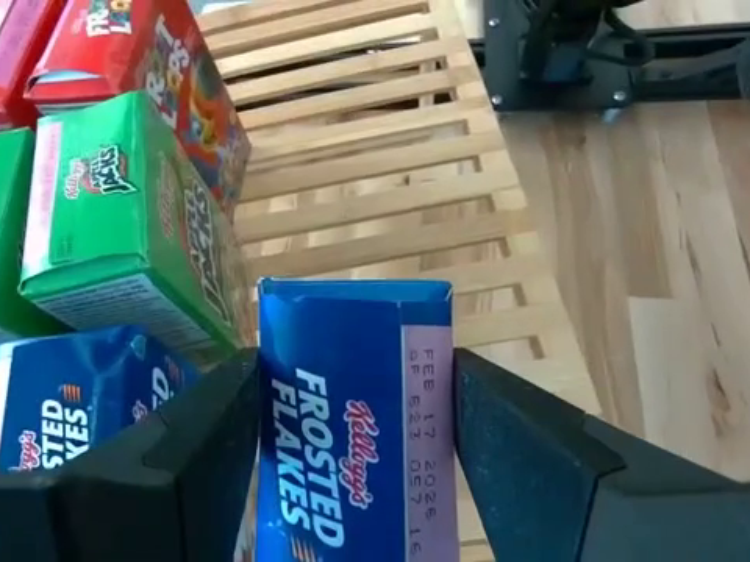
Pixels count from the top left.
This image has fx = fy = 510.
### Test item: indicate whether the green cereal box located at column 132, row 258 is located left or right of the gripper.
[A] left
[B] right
A

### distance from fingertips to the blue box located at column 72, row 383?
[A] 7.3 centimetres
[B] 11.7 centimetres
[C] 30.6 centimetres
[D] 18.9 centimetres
A

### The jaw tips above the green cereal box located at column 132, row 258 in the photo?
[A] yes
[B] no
B

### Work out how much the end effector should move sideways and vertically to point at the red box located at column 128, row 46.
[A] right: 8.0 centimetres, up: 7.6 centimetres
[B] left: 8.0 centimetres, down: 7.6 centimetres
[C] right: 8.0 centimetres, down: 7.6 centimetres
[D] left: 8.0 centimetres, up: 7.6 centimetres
D

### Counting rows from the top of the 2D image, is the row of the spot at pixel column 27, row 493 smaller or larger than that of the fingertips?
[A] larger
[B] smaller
A

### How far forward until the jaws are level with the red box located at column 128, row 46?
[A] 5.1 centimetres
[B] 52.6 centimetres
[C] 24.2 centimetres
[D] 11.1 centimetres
D

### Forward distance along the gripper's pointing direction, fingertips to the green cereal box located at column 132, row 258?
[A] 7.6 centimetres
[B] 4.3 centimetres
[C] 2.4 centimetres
B

